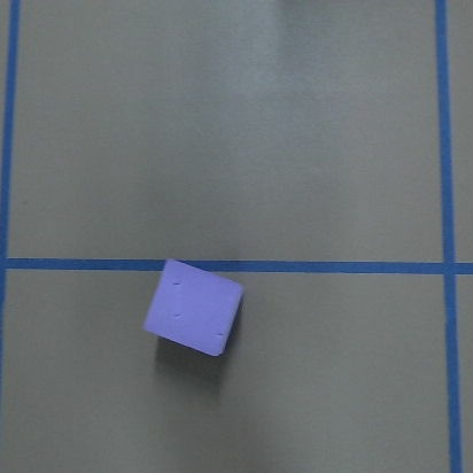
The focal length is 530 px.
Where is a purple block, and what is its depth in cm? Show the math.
Location: (193, 309)
Edge pixels: (155, 294), (232, 321)
Span in pixels = sqrt((232 - 155)^2 + (321 - 294)^2) = 82 px
Physical span ≈ 6.4 cm
Distance = focal length * physical span / span in pixels = 530 * 6.4 / 82 = 41.4 cm
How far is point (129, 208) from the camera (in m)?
0.488
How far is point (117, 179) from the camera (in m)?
0.491
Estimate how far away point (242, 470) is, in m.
0.457
